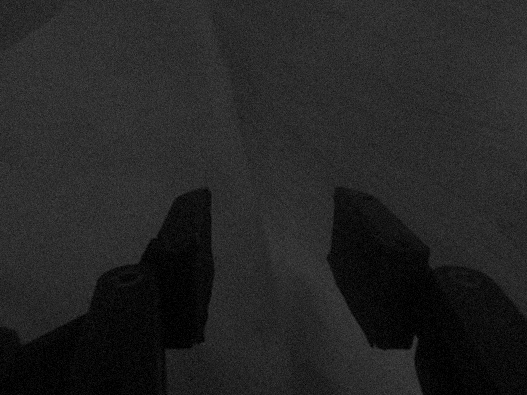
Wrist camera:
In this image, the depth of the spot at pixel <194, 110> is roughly 18.6 centimeters.
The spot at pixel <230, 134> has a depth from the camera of 17.9 centimeters.
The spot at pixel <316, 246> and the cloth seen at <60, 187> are 12.4 centimeters apart.
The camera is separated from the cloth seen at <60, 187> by 16.7 centimeters.
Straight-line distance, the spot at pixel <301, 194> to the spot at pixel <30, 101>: 15.7 centimeters.
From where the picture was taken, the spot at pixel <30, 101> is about 19.0 centimeters away.
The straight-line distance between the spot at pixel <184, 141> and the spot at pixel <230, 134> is 2.3 centimeters.
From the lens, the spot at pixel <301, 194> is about 16.5 centimeters away.
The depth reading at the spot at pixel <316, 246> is 15.5 centimeters.
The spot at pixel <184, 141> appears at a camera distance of 17.8 centimeters.
